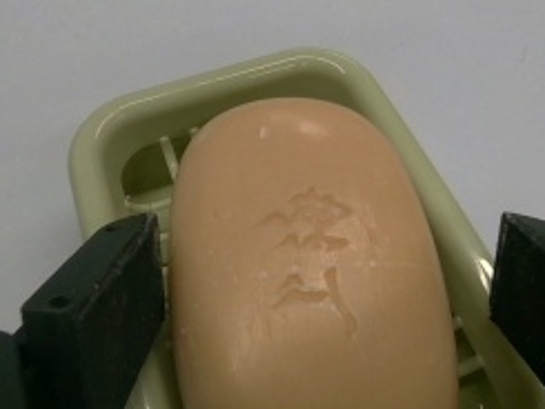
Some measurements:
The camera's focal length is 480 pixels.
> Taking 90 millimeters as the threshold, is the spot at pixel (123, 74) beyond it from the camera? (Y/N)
Y
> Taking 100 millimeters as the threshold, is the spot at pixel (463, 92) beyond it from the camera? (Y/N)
Y
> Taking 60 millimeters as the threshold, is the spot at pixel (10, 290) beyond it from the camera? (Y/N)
Y
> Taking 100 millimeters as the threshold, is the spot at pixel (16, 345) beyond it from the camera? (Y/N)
N
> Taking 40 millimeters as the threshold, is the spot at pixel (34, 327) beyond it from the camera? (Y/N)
Y
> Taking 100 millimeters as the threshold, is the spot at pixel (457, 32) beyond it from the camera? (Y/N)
Y
